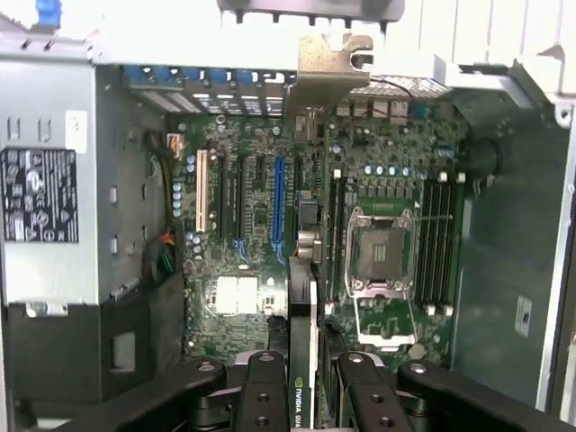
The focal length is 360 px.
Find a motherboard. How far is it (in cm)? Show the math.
Location: (373, 188)
Endpoints: (184, 247), (458, 230)
Size in pixels = sqrt((458 - 184)^2 + (247 - 230)^2) = 275 px
Actual size ≈ 30.5 cm
Distance = focal length * actual size / size in pixels = 360 * 30.5 / 275 = 39.9 cm
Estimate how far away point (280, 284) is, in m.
0.397
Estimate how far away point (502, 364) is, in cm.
31.1
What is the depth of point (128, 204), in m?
0.293
